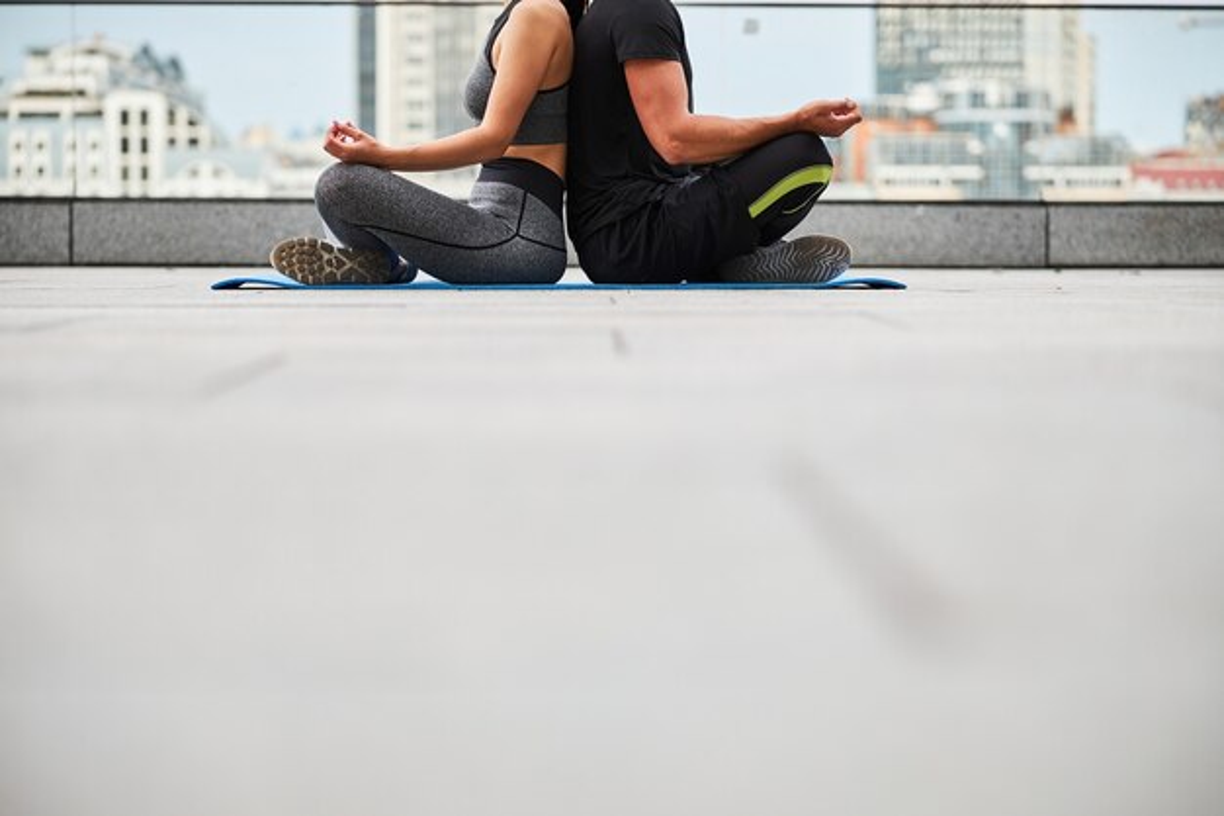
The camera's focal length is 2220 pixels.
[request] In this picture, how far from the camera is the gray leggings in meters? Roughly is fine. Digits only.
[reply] 4.9
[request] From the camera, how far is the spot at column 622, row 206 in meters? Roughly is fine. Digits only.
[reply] 5.0
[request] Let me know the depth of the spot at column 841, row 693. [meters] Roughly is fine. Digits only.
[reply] 2.3
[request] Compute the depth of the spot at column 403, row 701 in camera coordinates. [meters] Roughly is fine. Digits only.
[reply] 2.3
